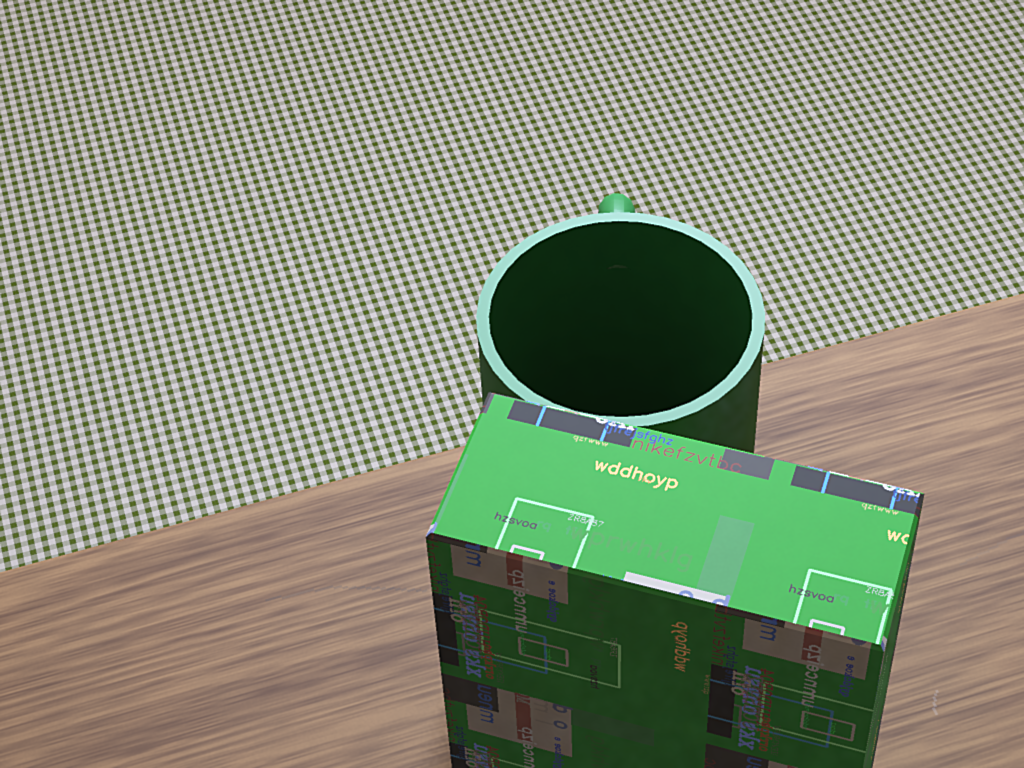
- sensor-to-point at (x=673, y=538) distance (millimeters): 380
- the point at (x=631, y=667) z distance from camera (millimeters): 394
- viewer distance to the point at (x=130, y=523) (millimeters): 1444
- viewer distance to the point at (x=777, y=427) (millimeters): 614
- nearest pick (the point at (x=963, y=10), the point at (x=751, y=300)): point at (x=751, y=300)
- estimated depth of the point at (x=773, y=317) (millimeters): 1545
